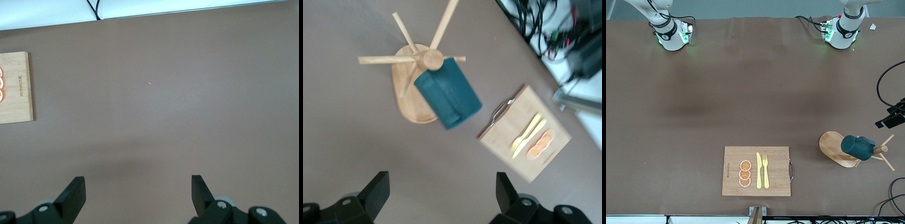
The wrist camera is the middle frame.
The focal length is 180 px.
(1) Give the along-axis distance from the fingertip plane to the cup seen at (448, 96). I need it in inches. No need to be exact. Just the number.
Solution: 4
